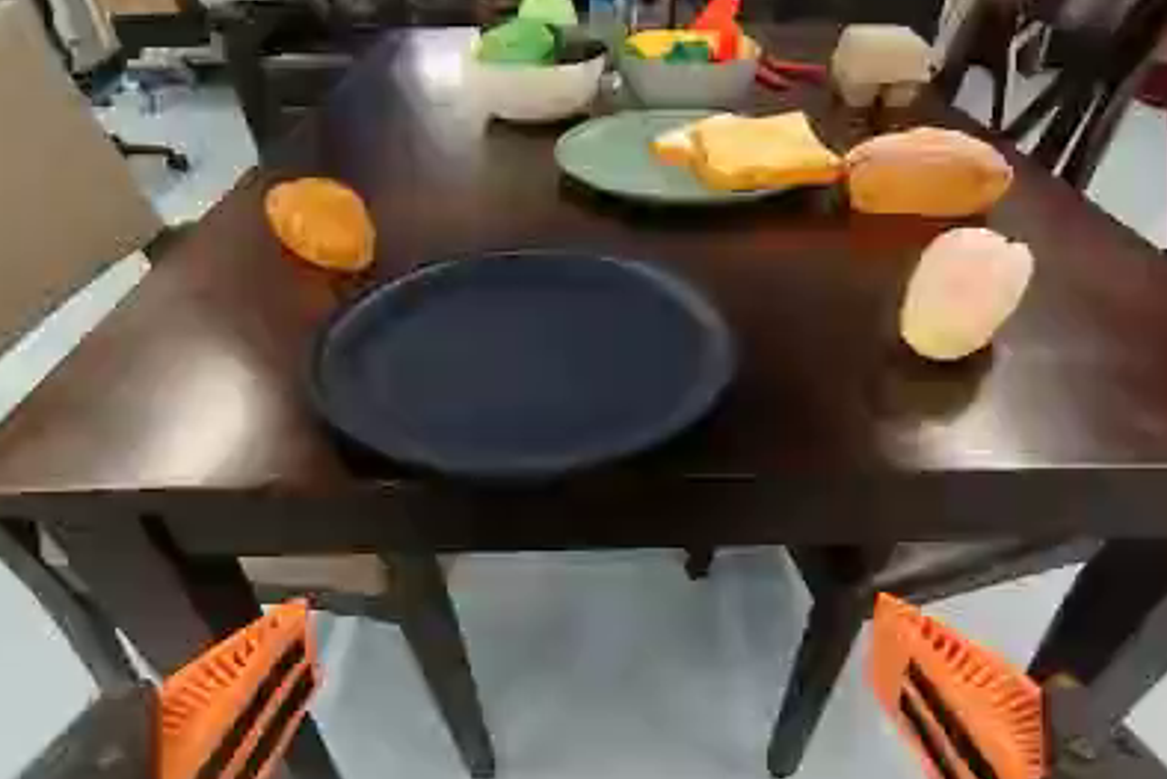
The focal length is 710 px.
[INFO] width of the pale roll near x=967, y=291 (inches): 2.4
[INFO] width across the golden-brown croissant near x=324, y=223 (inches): 3.2
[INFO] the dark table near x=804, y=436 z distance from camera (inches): 15.0
